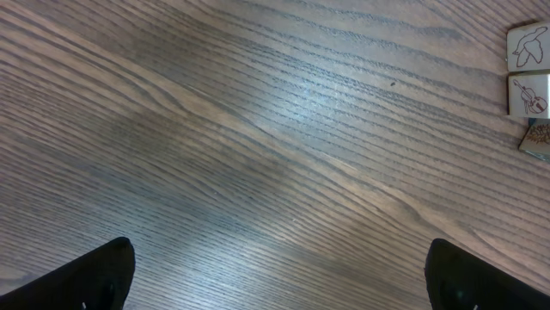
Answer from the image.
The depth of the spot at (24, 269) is 0.19 metres.
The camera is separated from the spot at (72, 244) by 0.19 metres.
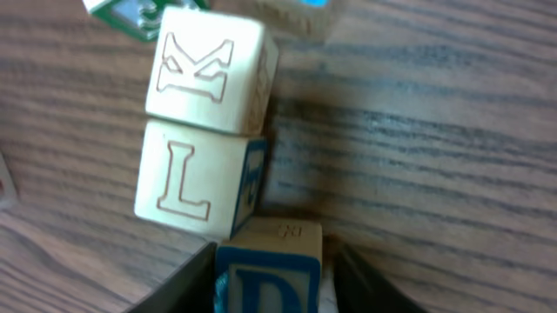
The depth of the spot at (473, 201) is 0.10 metres.
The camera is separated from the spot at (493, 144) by 0.09 metres.
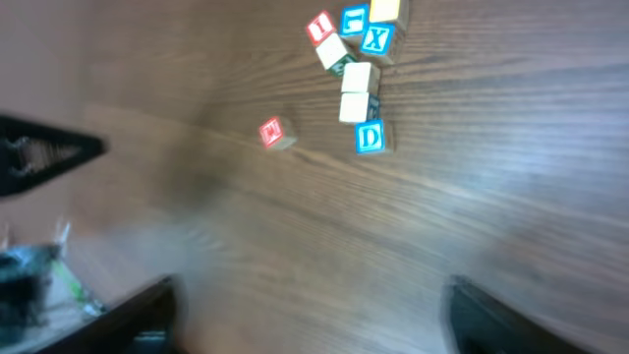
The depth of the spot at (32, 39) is 1.01 metres.
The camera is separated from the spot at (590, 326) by 0.24 metres.
